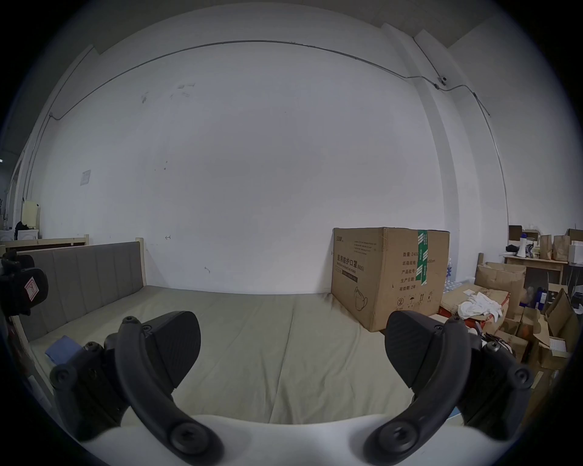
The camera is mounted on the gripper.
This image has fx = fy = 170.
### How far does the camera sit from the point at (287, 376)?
about 16.5 inches

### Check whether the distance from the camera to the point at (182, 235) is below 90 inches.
yes

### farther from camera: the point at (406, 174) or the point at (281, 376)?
the point at (406, 174)

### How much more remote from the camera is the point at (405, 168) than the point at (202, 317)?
about 23.8 inches

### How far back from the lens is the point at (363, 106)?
about 50.8 inches

